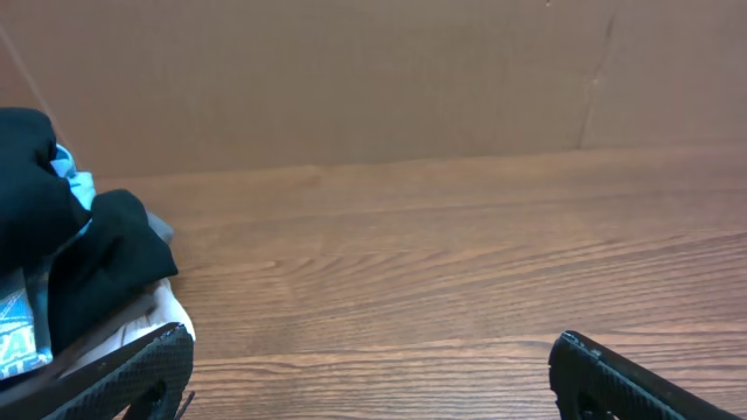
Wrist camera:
1. State whether the light blue garment near x=25, y=285 appears left or right of the gripper.
left
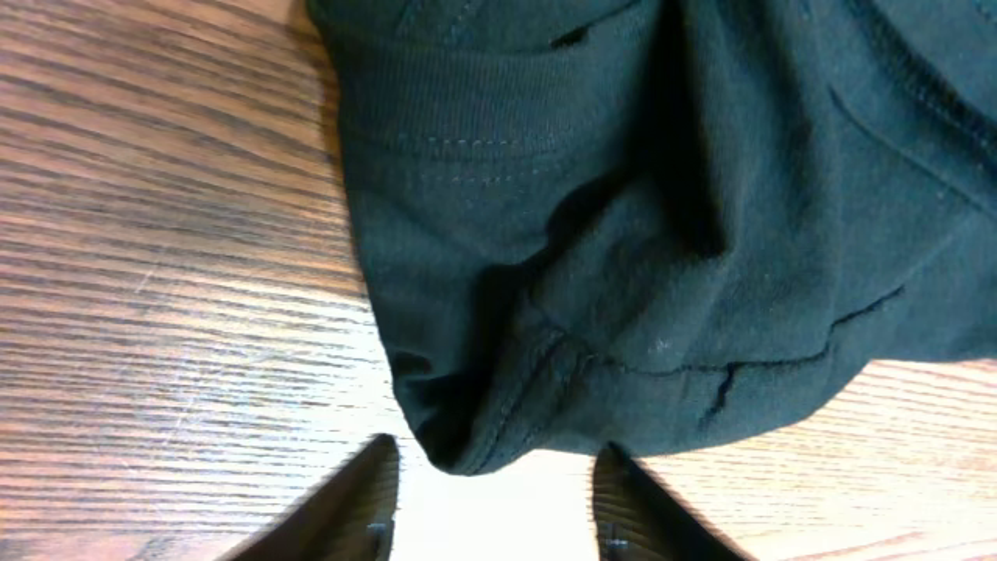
2. State whether the black garment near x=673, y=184 appears left or right of the gripper.
right
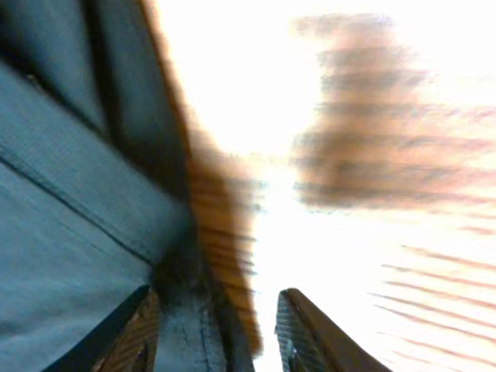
3. State whether the garment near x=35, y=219 appears left or right of the gripper.
left
